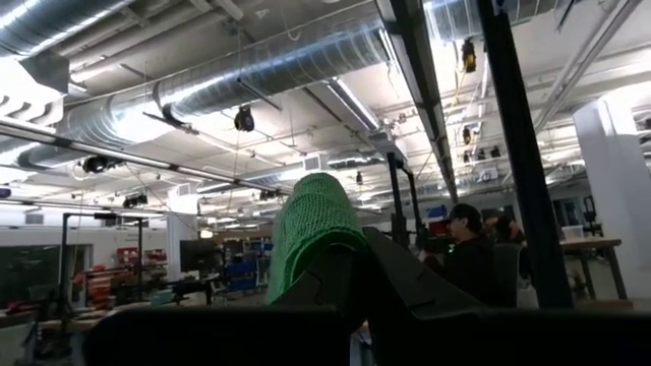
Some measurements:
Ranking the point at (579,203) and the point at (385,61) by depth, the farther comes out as the point at (579,203).
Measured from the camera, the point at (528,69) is 3.7 metres away.
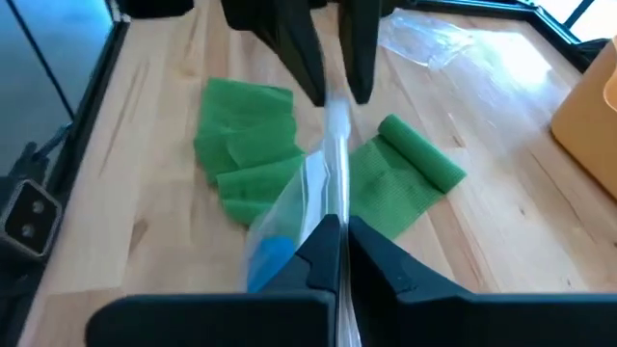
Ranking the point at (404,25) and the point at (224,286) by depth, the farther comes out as the point at (404,25).
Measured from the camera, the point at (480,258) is 0.3 metres away.
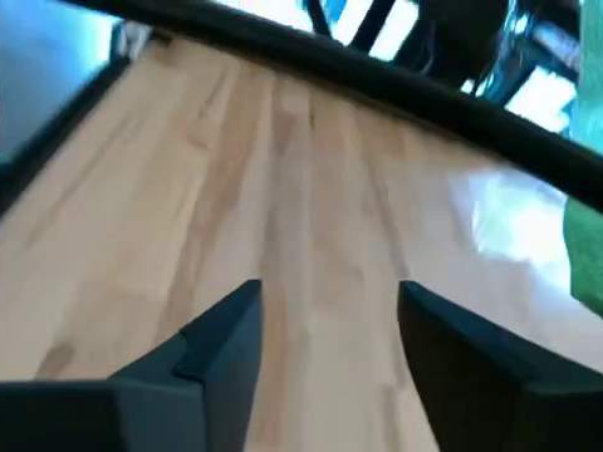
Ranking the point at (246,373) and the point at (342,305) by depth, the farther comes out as the point at (342,305).
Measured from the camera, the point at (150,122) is 0.3 metres away.
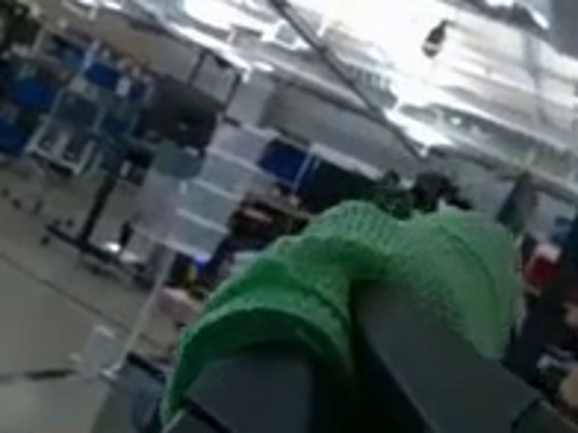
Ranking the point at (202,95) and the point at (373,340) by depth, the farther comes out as the point at (202,95).
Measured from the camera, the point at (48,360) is 4.0 metres away.
